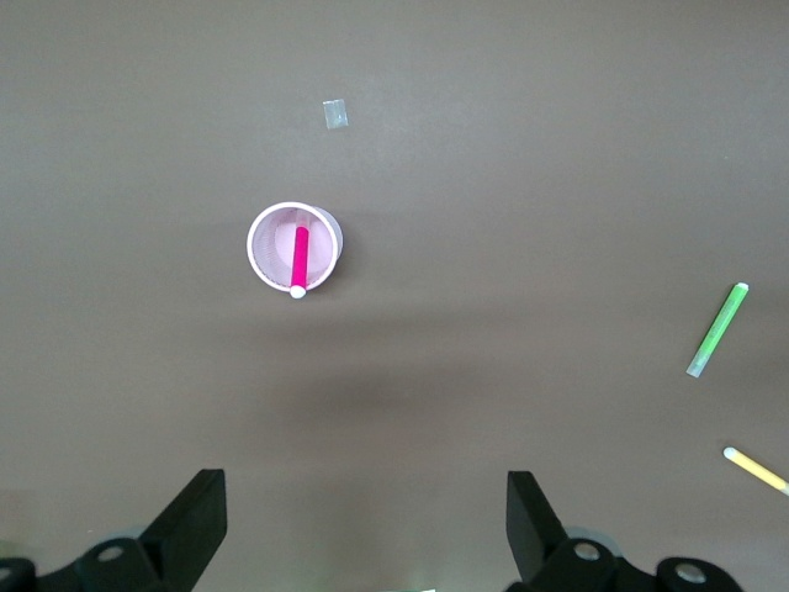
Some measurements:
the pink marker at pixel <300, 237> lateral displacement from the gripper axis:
9.8 centimetres left.
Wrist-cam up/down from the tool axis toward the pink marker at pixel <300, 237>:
Up.
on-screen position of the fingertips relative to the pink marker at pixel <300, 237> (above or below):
Below.
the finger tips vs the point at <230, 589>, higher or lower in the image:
Higher.
